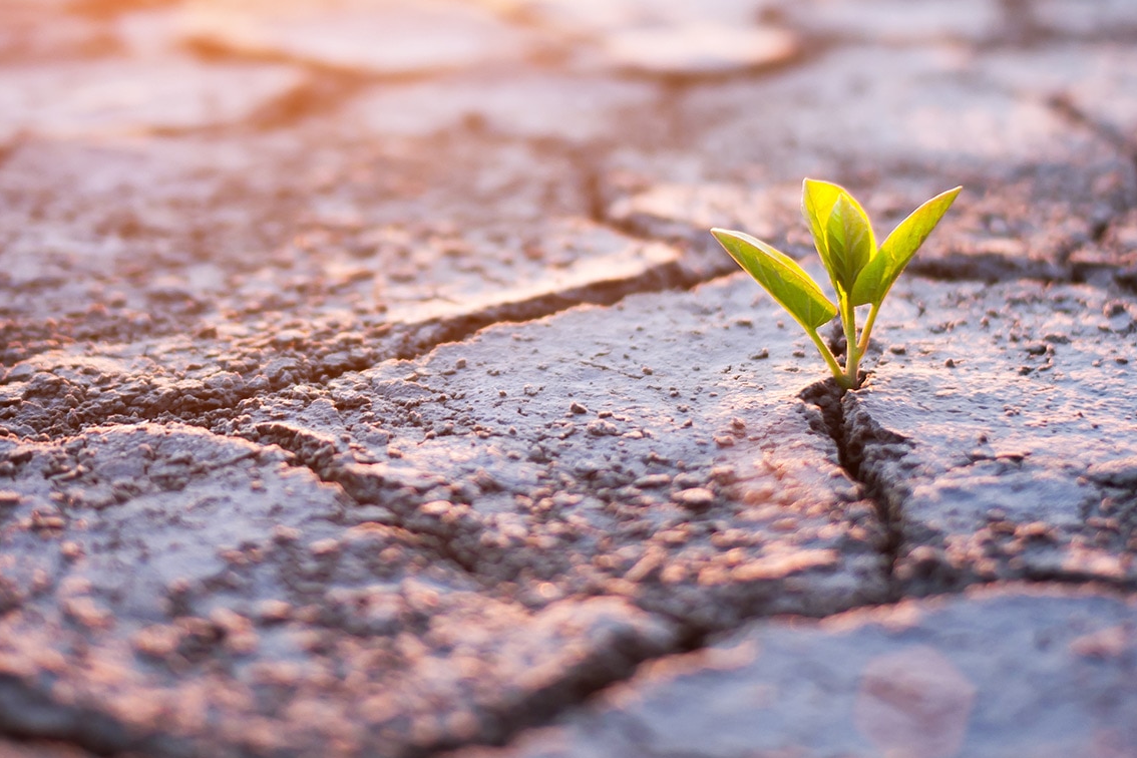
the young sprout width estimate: 0.050 m.
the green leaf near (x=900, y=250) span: 0.035 m.
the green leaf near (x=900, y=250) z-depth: 0.335 m.
